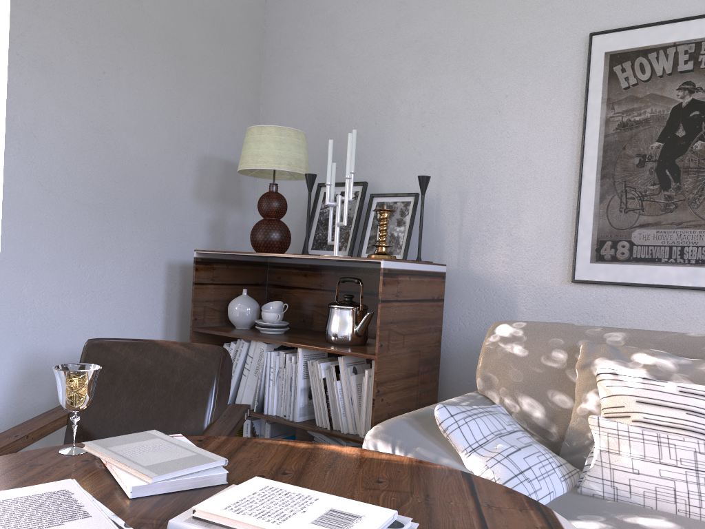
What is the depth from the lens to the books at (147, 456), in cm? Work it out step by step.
Opposite edges: (84, 443), (227, 464)
Real span parallel to the image plane ~ 23.4 cm
Span in the image = sqrt((227 - 84)**2 + (464 - 443)**2) = 145 px
Focal length ~ 610 px
Depth = focal length * real span / span in the image = 610 * 23.4 / 145 = 98.4 cm
